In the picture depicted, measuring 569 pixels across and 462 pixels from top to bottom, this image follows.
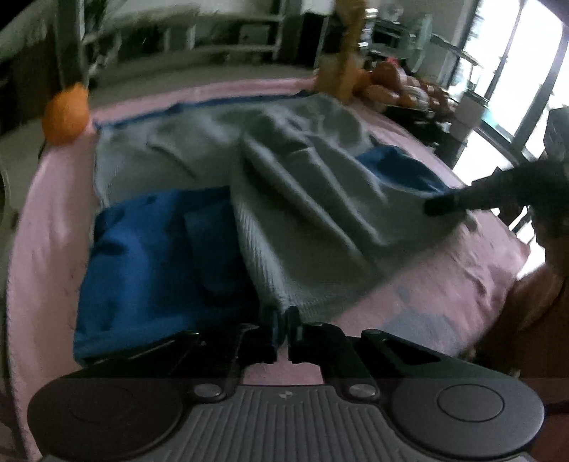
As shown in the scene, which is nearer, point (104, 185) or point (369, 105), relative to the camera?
point (104, 185)

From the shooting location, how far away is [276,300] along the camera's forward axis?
14.7 centimetres

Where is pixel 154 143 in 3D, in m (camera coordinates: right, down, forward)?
(-0.179, -0.144, 0.302)

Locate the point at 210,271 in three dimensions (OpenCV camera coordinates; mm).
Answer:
(-59, 17, 198)

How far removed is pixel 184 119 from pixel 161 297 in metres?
0.295

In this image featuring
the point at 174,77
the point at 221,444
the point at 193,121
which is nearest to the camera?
the point at 221,444

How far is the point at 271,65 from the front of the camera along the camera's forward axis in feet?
6.251

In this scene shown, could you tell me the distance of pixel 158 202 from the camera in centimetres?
22.1

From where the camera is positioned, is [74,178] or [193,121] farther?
[193,121]

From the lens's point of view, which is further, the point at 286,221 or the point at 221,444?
the point at 286,221

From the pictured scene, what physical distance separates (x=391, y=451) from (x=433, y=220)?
27.4 centimetres

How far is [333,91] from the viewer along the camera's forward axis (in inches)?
18.41

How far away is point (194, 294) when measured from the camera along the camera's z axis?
0.616 ft

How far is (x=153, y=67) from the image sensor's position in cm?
154.1

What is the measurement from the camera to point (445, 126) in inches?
22.71

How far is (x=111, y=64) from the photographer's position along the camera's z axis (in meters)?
1.319

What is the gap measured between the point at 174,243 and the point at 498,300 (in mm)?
359

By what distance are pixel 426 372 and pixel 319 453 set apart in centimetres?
4.1

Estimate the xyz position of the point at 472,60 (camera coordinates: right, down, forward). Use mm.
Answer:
(1621, -1654, 1394)

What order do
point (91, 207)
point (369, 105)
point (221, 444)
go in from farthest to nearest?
point (369, 105) > point (91, 207) > point (221, 444)

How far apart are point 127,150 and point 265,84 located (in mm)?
354

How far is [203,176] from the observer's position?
0.279 meters

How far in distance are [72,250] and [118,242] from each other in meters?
0.085
